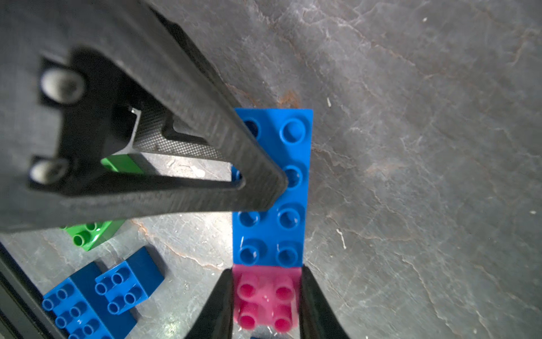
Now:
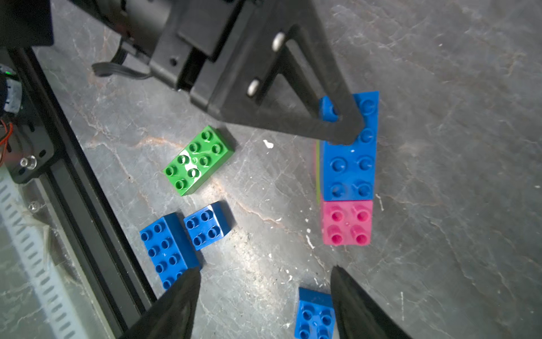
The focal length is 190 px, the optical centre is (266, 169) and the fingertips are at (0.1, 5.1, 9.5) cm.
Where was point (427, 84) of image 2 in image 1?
[404, 80]
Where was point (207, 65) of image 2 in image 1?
out of view
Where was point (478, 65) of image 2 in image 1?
[474, 49]
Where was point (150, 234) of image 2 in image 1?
[54, 300]
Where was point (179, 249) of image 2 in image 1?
[97, 313]
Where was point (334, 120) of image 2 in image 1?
[235, 186]
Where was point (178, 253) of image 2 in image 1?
[96, 318]
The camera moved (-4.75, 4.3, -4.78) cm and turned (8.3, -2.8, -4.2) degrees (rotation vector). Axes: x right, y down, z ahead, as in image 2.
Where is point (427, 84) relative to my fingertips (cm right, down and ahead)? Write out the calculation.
In image 1: (404, 80)
Lens distortion: small
Without the rotation = (404, 80) rotated by (-8.3, 2.8, 4.2) degrees = (416, 119)
Shift in y = 119 − 84 = 35 px
Pixels from centre = 119 − 169 = -50 px
Depth = (focal length × move down − pixels from centre × move ahead) / shift = (190 × 4.3 − (-50) × (-4.78)) / 35 = (817 − 239) / 35 = 578 / 35 = 16.5 cm
Right of the camera ≈ 14.0 cm
Down from the camera ≈ -6.9 cm
Offset = (right, down, depth) − fingertips = (14.0, -6.9, 16.5) − (0.1, 5.1, 9.5) = (13.9, -12.0, 7.0) cm
Between the fingers? no
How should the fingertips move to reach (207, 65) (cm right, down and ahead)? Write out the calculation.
In image 1: out of view, so can't triangulate
Depth by eye ≈ 8.2 cm
Right of the camera ≈ -2.5 cm
Down from the camera ≈ -4.2 cm
Offset = (right, down, depth) − fingertips = (-2.5, -4.2, 8.2) − (0.1, 5.1, 9.5) = (-2.6, -9.3, -1.3) cm
Between the fingers? no
